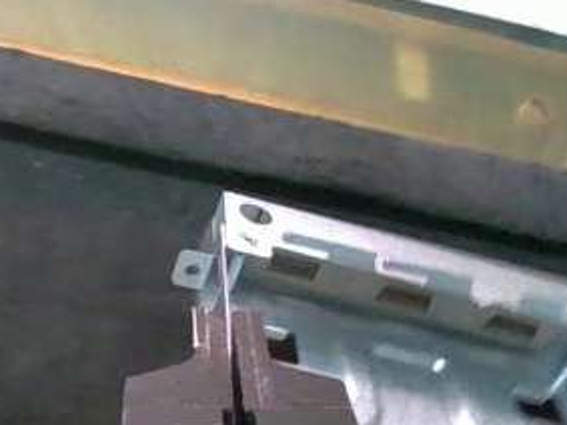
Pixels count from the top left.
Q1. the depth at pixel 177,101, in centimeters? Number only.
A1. 23.5

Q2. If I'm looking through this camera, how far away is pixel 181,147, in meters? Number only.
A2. 0.231

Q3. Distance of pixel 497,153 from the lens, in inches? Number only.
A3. 10.4

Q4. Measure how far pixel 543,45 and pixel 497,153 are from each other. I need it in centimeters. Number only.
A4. 4.9

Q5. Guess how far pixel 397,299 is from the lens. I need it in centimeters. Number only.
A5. 19.5

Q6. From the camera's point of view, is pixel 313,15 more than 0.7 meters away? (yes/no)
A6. No.

